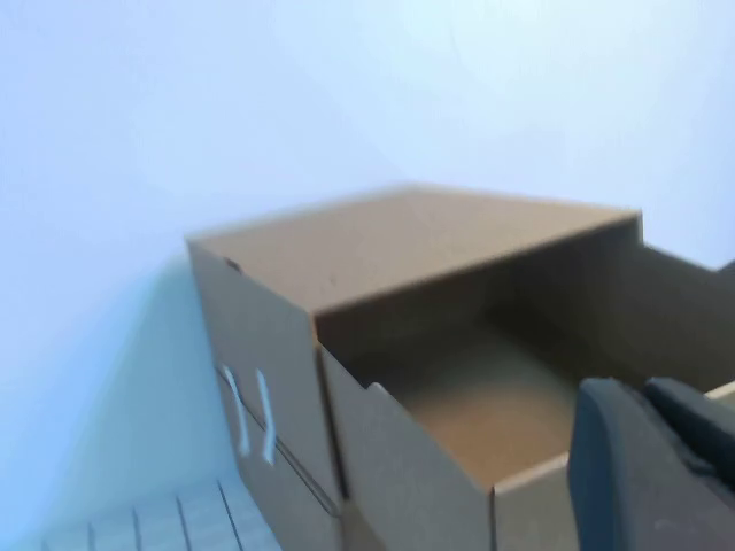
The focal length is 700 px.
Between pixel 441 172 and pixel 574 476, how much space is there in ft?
2.24

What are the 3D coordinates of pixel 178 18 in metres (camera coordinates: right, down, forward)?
(-0.173, -0.239, 0.639)

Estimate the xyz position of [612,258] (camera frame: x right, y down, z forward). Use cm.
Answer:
(20.1, -2.0, 57.9)

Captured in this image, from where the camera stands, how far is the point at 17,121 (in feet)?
2.03

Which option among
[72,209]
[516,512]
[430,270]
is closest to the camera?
[516,512]

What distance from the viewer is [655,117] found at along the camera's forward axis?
2.819 ft

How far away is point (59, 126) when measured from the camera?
634 mm

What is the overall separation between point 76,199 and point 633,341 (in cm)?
51.4

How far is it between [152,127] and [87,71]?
0.07 meters

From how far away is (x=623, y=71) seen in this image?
0.82 metres

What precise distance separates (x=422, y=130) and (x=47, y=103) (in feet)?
1.20

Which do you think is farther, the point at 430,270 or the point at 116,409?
the point at 116,409

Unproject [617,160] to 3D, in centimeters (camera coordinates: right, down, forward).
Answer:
(30.3, -15.0, 86.0)

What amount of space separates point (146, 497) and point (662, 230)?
715 millimetres

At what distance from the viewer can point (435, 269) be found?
469 mm

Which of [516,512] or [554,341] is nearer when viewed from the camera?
[516,512]

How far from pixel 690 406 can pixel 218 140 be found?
0.63m

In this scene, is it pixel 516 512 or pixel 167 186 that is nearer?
pixel 516 512

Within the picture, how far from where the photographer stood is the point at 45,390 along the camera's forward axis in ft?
2.32

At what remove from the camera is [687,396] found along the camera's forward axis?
0.352 feet

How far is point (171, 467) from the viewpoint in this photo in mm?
779

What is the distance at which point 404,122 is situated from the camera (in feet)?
2.45

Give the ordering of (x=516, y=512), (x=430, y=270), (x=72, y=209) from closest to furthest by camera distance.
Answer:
(x=516, y=512), (x=430, y=270), (x=72, y=209)
